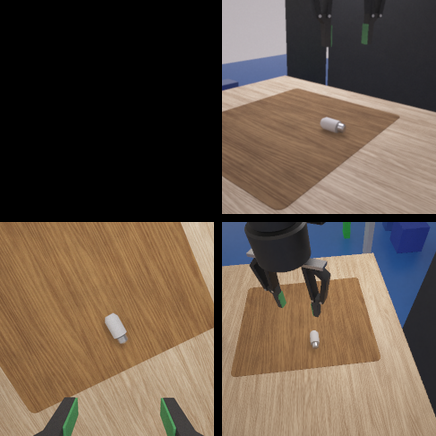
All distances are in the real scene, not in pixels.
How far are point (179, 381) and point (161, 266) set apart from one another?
0.206m

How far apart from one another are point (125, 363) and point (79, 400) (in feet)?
0.366

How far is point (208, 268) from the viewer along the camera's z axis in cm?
27.6

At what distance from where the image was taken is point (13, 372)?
1.053 ft

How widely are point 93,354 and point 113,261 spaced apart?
15.9 centimetres

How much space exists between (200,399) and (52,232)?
1.265 feet

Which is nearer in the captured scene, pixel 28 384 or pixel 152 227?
pixel 152 227

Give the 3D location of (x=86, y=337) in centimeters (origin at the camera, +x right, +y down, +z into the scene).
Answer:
(-3.6, 1.6, 30.4)

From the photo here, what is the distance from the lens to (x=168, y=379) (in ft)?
1.019

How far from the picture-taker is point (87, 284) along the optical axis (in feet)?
0.949

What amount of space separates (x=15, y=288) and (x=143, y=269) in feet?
0.699

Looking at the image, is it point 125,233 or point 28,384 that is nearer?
point 125,233

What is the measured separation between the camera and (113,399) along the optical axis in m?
0.322

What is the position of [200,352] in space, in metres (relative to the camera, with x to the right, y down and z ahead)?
(0.166, 0.042, 0.299)

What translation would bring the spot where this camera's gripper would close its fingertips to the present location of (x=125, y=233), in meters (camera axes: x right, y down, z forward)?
(0.020, -0.211, 0.137)

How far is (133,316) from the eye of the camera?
11.57 inches

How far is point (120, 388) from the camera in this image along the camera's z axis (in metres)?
0.318

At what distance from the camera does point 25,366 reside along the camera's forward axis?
31.8 cm

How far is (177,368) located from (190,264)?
0.584 ft

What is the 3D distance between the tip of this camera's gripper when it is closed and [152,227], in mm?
264

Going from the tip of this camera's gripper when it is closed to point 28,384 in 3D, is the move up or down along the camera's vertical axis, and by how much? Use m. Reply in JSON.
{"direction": "down", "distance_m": 0.040}

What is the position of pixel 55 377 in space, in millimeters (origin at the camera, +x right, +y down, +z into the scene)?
(-93, 88, 319)

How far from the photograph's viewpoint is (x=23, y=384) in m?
0.324
